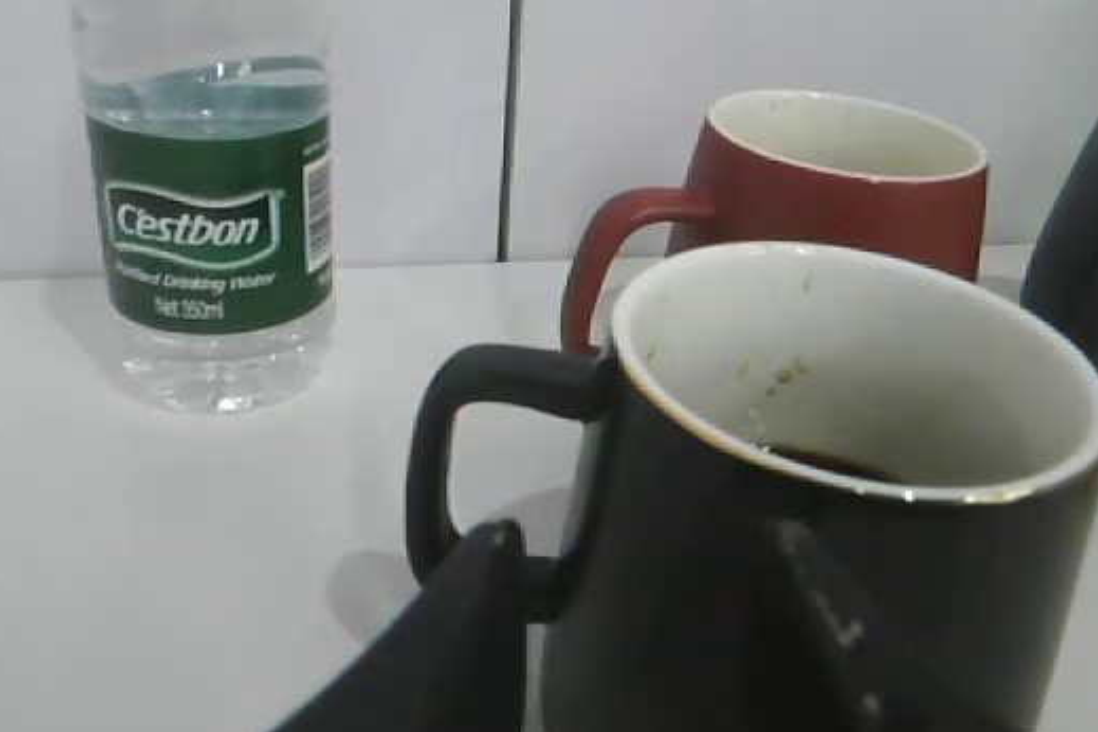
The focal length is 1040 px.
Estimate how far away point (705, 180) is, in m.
0.28
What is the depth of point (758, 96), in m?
0.32
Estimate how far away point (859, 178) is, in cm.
25.8
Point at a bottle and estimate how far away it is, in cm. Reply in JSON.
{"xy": [197, 15], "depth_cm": 24.7}
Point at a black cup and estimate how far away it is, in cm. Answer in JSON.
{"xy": [874, 362], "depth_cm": 20.8}
